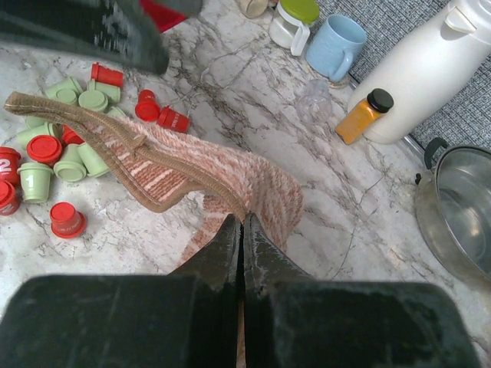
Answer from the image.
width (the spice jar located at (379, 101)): 3.9 centimetres
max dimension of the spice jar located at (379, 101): 10.9 centimetres
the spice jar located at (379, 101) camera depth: 48.8 centimetres
